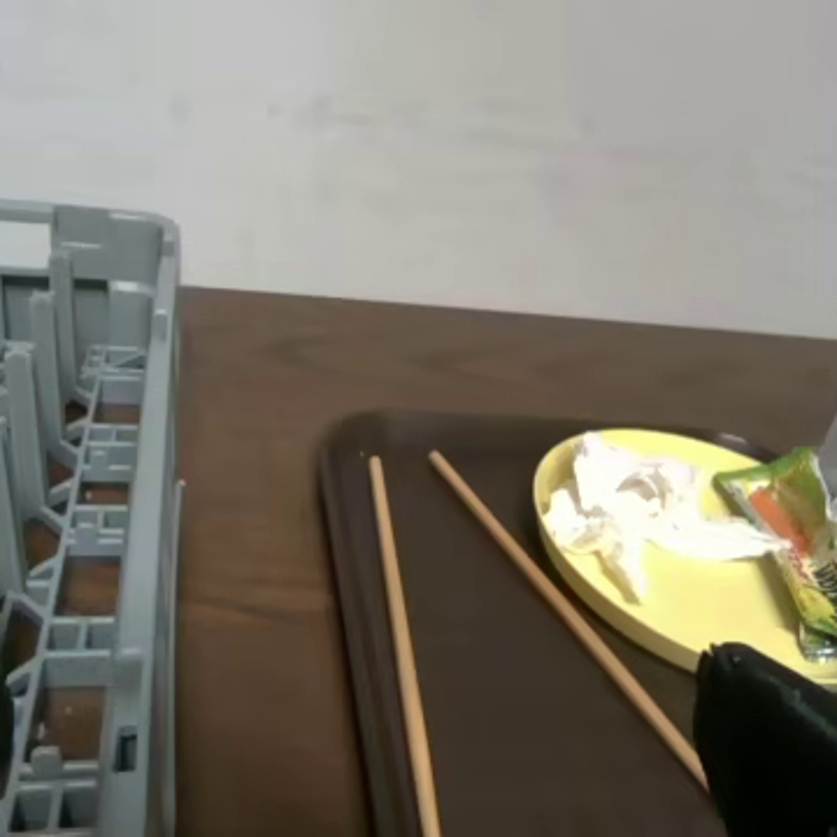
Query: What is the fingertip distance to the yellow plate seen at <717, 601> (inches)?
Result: I'd put it at 12.9 inches.
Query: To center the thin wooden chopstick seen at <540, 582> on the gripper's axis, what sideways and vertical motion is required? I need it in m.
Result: It's 0.091 meters right and 0.152 meters down.
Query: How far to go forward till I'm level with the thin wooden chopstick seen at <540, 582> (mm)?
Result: About 215 millimeters along the axis.
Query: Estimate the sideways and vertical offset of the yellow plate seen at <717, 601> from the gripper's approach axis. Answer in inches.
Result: You'd move 7.0 inches right and 6.5 inches down.
